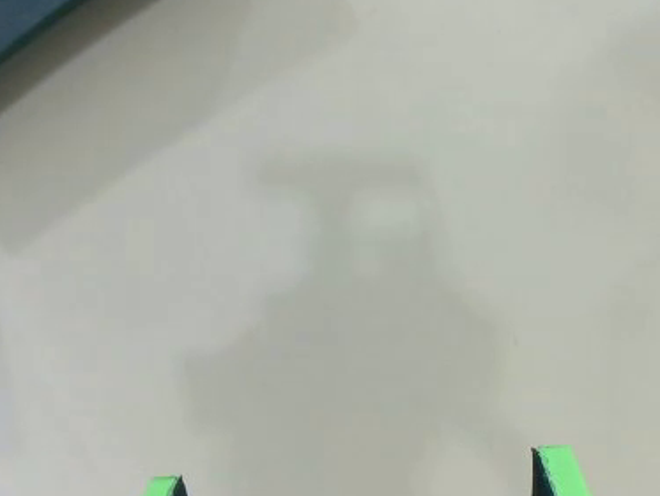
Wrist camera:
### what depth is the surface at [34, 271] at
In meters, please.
0.315

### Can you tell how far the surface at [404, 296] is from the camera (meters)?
0.313

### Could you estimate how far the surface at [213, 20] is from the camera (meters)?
0.308

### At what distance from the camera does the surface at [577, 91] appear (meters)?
0.307

